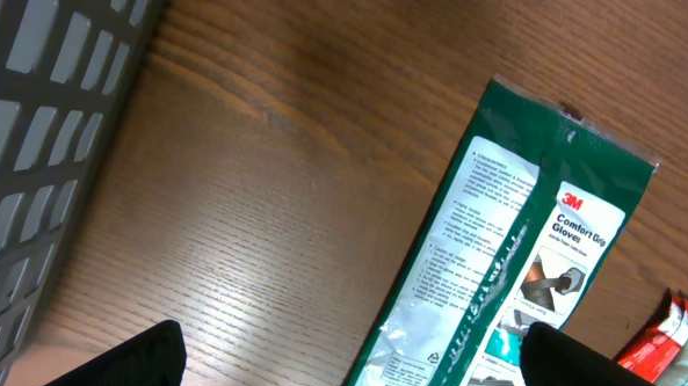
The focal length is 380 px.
Input: move needed by the fingertips to reach the gray basket at (59, 46), gripper frame
Output: Approximately 10.4 cm left, 6.6 cm up and 7.6 cm forward.
